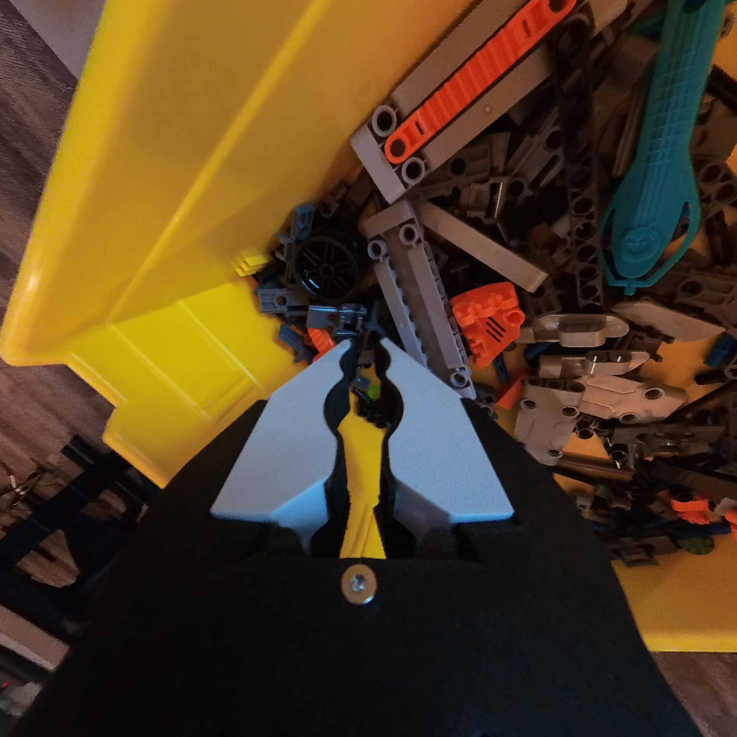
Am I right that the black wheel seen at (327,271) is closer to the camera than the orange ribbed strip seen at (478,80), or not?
no
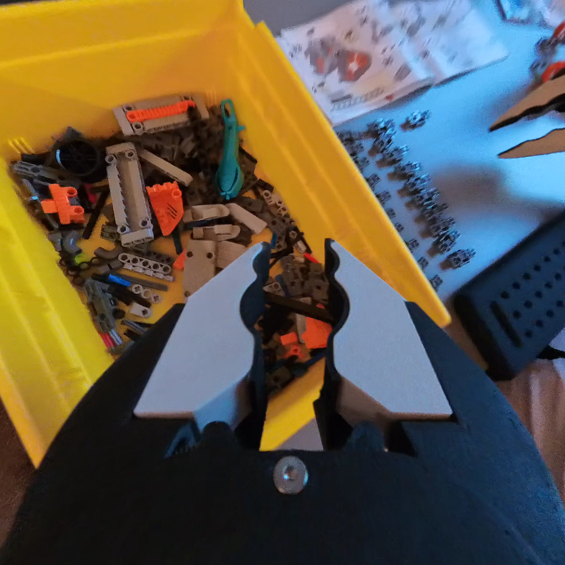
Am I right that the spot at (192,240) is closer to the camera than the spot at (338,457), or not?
no
